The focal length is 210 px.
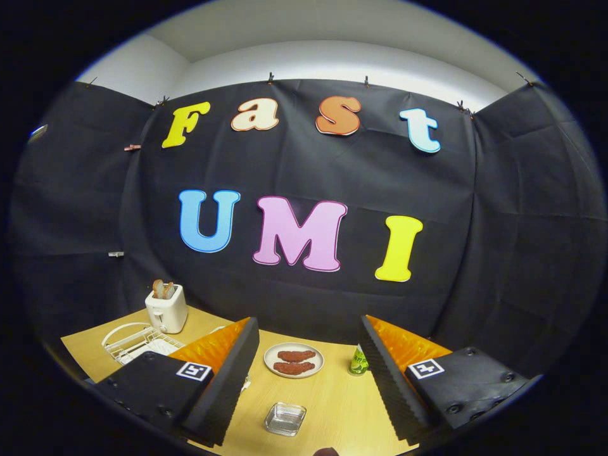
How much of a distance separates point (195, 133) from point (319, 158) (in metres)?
0.685

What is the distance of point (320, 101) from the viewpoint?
0.807m

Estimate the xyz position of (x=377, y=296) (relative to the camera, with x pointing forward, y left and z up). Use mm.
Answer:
(779, -305, -322)

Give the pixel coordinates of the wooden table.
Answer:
(338, 405)

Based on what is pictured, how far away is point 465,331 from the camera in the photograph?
617 mm

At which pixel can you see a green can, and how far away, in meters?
(358, 361), 0.464 meters

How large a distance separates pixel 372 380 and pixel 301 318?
43.1cm

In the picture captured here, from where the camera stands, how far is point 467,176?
2.425ft

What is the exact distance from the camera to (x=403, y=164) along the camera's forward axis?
2.543ft

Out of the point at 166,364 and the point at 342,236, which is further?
the point at 342,236

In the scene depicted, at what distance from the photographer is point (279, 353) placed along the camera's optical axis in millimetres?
573

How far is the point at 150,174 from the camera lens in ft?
2.970

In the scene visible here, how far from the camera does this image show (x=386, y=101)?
0.777 metres

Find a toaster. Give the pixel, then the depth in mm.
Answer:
[166,307], 562 mm

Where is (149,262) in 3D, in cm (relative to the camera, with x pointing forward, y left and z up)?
(91.3, 87.3, -20.9)

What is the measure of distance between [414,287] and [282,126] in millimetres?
995

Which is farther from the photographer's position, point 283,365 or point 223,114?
point 223,114

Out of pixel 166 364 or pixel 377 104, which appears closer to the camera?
pixel 166 364

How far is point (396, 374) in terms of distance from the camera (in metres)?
0.059

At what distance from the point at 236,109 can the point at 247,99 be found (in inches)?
3.33

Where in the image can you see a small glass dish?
(285, 418)
